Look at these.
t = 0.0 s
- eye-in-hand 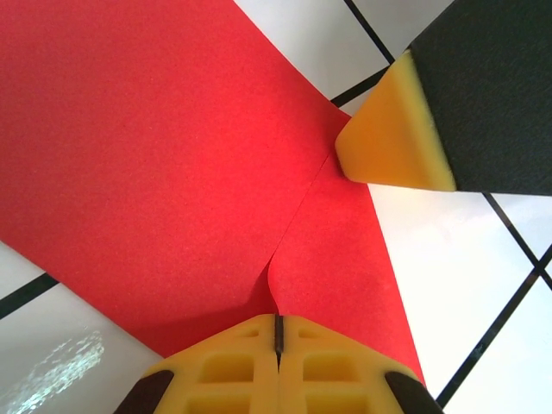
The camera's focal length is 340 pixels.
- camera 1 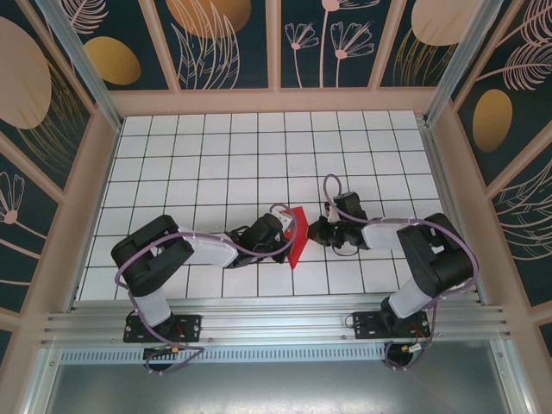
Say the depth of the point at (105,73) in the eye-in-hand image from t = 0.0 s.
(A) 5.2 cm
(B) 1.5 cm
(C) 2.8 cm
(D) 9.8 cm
(D) 9.8 cm
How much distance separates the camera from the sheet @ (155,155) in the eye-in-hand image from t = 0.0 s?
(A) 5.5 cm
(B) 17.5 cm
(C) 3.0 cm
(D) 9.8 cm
(D) 9.8 cm
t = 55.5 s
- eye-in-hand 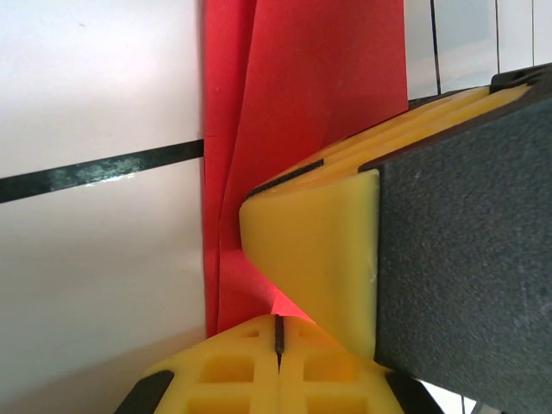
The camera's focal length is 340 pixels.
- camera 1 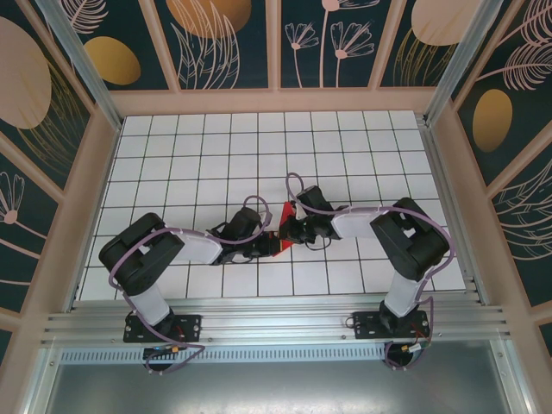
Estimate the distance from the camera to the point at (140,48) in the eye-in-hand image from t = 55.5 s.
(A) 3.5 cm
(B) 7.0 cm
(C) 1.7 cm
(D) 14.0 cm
(B) 7.0 cm
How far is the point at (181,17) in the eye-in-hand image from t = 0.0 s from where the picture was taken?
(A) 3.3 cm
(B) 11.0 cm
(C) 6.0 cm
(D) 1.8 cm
(B) 11.0 cm
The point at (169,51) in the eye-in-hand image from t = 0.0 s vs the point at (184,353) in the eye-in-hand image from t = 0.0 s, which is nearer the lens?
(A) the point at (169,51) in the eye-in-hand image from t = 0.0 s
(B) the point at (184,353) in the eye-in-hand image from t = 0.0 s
(B) the point at (184,353) in the eye-in-hand image from t = 0.0 s
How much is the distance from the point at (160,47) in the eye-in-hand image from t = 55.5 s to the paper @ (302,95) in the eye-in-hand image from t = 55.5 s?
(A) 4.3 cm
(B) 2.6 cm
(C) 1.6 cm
(A) 4.3 cm
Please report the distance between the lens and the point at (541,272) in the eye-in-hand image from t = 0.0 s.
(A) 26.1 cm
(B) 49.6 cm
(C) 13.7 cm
(C) 13.7 cm
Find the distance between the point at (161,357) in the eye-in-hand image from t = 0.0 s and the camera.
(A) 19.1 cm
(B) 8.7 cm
(B) 8.7 cm
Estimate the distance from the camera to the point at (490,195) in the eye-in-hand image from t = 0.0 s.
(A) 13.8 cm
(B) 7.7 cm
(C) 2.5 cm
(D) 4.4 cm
(A) 13.8 cm
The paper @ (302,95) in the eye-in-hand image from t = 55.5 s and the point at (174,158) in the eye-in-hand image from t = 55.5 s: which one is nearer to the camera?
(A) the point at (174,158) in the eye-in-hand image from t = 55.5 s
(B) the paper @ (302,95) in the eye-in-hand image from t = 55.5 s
(A) the point at (174,158) in the eye-in-hand image from t = 55.5 s
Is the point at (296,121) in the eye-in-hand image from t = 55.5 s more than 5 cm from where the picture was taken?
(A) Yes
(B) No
(A) Yes
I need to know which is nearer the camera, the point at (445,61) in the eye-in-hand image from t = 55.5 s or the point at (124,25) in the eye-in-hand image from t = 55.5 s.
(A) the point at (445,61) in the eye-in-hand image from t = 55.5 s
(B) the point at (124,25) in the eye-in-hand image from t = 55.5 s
(B) the point at (124,25) in the eye-in-hand image from t = 55.5 s
